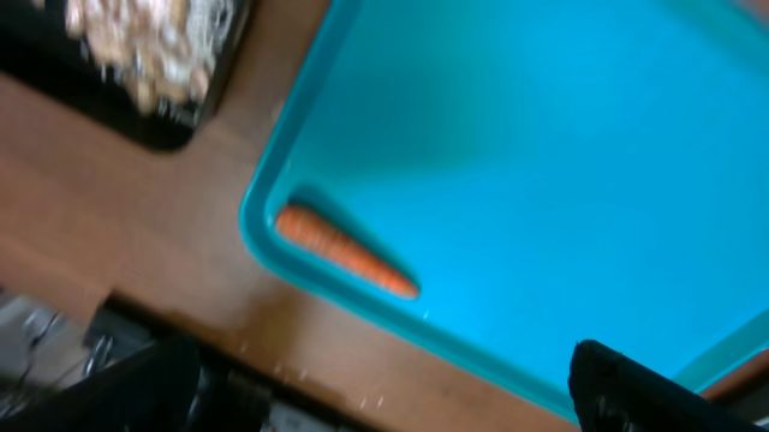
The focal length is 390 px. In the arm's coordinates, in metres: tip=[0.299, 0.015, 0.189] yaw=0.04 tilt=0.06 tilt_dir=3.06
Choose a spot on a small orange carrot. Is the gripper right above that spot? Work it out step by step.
Small orange carrot: pixel (303, 227)
Where the gripper would land: (401, 143)
Gap right in the image ≈ -0.066 m
Gap up in the image ≈ -0.055 m
Image right, in the arm's axes = (cos(yaw), sin(yaw)) = (cos(0.04), sin(0.04)) = (0.999, 0.040)
Image up, in the arm's axes = (-sin(yaw), cos(yaw)) = (-0.040, 0.999)
Move = gap right × image right + gap up × image up = -0.066 × (0.999, 0.040) + (-0.055) × (-0.040, 0.999) = (-0.064, -0.058) m
Goal = tip + move = (0.299, 0.015) + (-0.064, -0.058) = (0.235, -0.043) m
Length of the move = √((-0.064)² + (-0.058)²) = 0.086 m
Lined up (within 0.02 m)? 0.086 ≥ 0.02, so no
